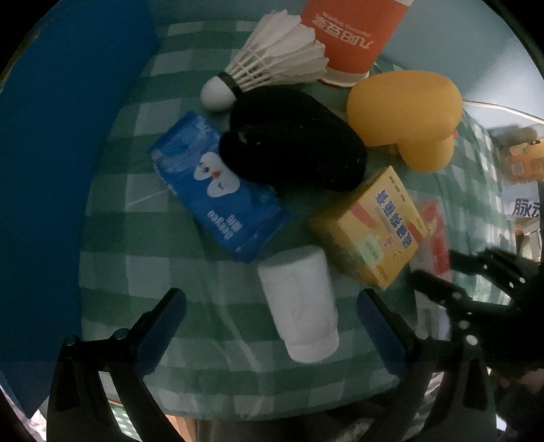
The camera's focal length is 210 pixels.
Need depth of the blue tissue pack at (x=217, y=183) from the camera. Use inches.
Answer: 4.9
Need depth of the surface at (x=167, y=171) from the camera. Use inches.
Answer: 4.7
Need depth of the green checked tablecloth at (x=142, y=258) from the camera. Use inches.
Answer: 5.3
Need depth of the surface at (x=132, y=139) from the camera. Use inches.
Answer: 5.2
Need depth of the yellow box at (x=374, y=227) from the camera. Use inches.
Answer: 4.3
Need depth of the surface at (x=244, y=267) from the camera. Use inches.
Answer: 5.8
